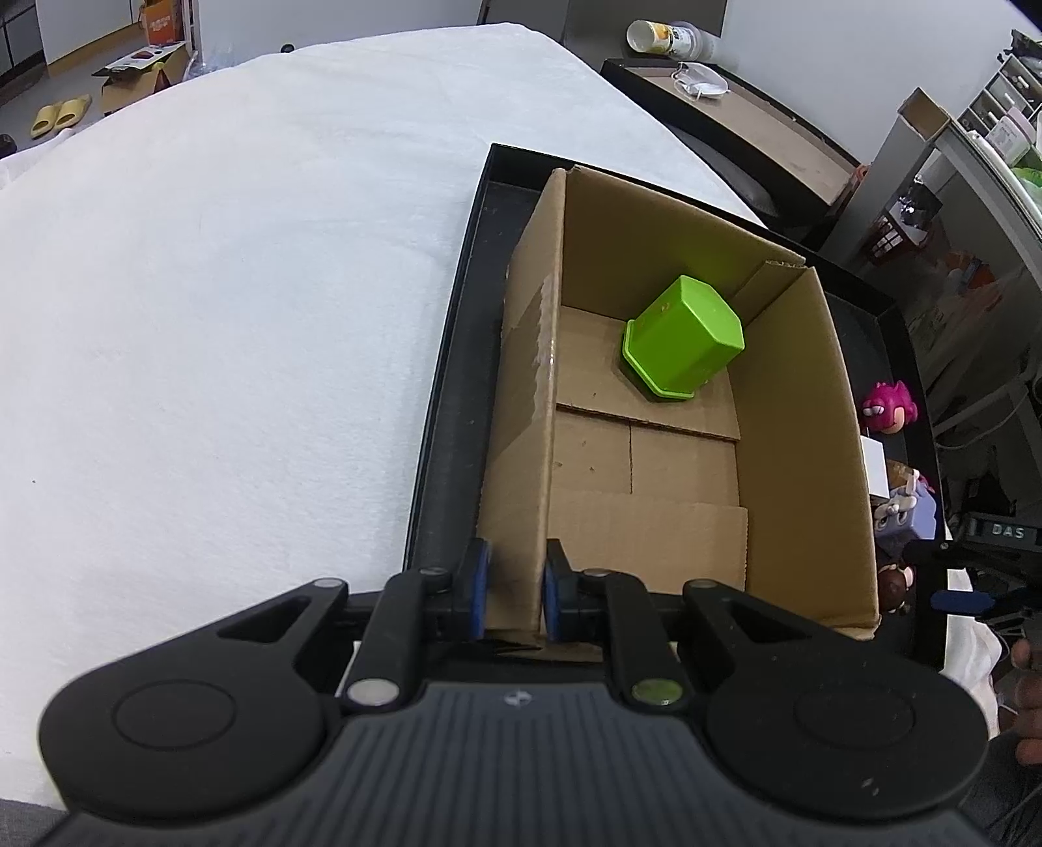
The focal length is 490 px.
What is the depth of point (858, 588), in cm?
15.1
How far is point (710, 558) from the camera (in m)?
0.22
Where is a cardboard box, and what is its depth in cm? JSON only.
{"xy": [521, 417], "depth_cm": 16.1}
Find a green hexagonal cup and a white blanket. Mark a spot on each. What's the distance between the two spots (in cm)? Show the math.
Green hexagonal cup: pixel (681, 344), depth ≈ 22.5 cm
White blanket: pixel (195, 325), depth ≈ 22.0 cm
Gap in the image plane ≈ 25.9 cm
Depth gap = 22.5 - 22.0 = 0.5 cm
Distance = sqrt(gap in the image plane^2 + depth gap^2) = sqrt(25.9^2 + 0.5^2) = 25.9 cm
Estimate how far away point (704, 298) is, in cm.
22.2
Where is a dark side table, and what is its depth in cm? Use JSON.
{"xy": [736, 143], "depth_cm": 43.5}
